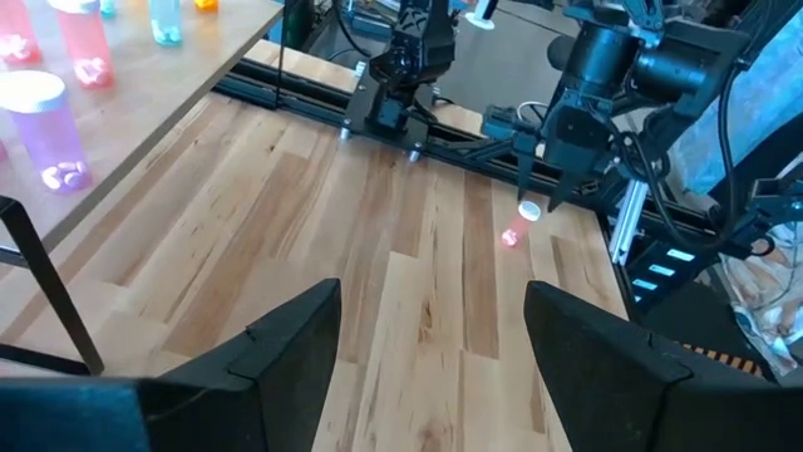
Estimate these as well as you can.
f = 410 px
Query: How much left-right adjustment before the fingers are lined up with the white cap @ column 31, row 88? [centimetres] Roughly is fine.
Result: left by 19 centimetres
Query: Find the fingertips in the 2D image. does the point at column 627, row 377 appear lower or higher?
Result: lower
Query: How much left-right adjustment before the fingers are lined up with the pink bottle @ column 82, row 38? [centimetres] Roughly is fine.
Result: left by 23 centimetres
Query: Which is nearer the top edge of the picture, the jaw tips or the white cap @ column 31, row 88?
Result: the white cap @ column 31, row 88
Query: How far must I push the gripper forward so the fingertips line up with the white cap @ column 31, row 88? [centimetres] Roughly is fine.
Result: 11 centimetres
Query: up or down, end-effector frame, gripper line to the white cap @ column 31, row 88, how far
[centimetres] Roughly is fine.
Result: up by 5 centimetres
